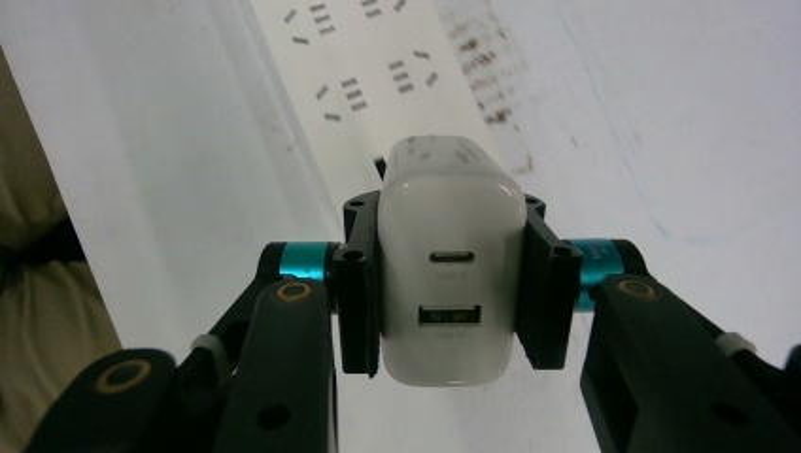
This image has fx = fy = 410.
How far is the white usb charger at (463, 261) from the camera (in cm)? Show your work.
True span ~ 3.1 cm
Edges: (382, 261), (520, 261)
Span in the image = 520 - 382 = 138 px
Distance from the camera = focal length * true span / span in the image = 410 * 3.1 / 138 = 9.2 cm
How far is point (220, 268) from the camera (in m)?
0.22
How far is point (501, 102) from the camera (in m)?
0.24
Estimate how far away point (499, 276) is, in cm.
9.3
